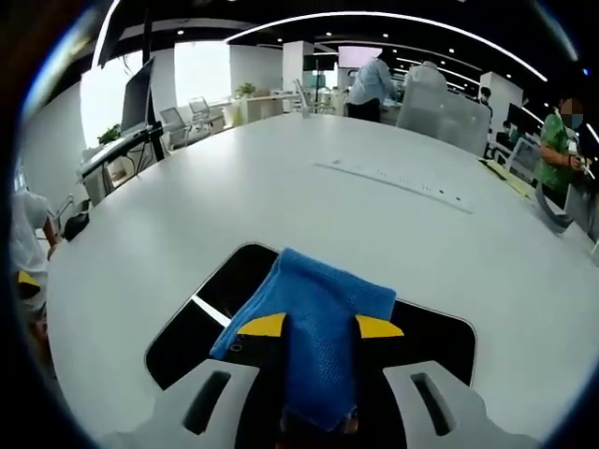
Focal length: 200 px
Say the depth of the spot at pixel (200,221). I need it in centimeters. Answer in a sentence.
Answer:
The spot at pixel (200,221) is at a depth of 22.4 centimetres.
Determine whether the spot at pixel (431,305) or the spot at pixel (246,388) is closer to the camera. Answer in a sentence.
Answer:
When the spot at pixel (431,305) and the spot at pixel (246,388) are compared by distance to the camera, the closer is the spot at pixel (246,388).
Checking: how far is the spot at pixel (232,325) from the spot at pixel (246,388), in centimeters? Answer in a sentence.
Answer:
Going straight from the spot at pixel (232,325) to the spot at pixel (246,388) covers 7.6 centimetres.
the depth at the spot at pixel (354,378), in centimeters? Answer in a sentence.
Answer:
The depth of the spot at pixel (354,378) is 8.4 centimetres.
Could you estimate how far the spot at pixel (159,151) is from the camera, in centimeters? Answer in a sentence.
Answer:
The spot at pixel (159,151) lies at roughly 55.9 centimetres from the camera.
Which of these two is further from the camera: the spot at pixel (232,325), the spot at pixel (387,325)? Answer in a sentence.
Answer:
Of the two, the spot at pixel (232,325) and the spot at pixel (387,325), the farther is the spot at pixel (232,325).
